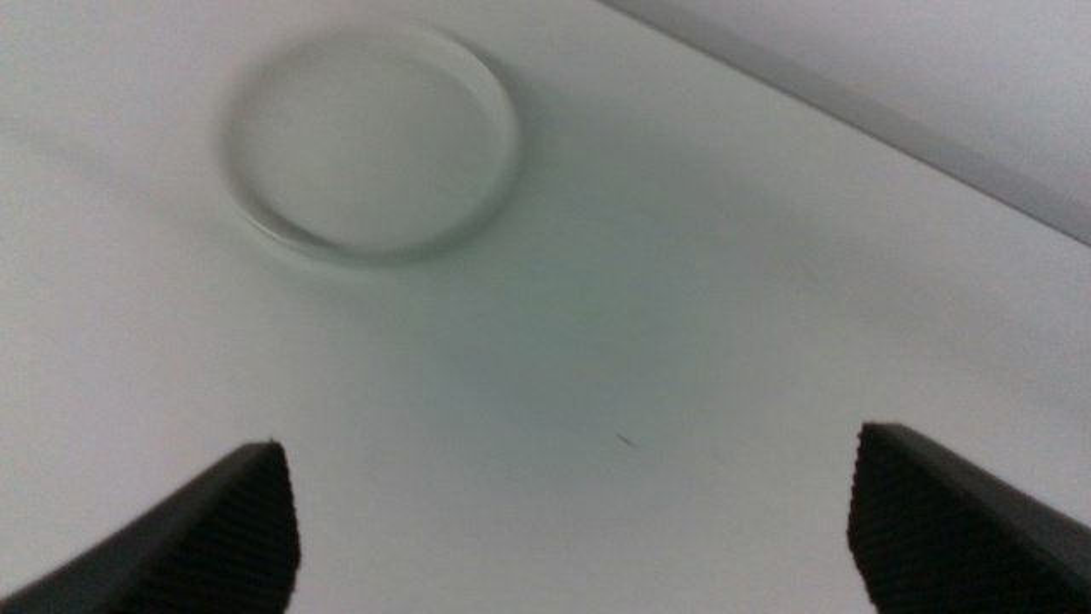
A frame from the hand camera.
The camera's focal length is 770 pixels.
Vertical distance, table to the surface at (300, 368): 0.0 inches
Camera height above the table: 16.9 inches
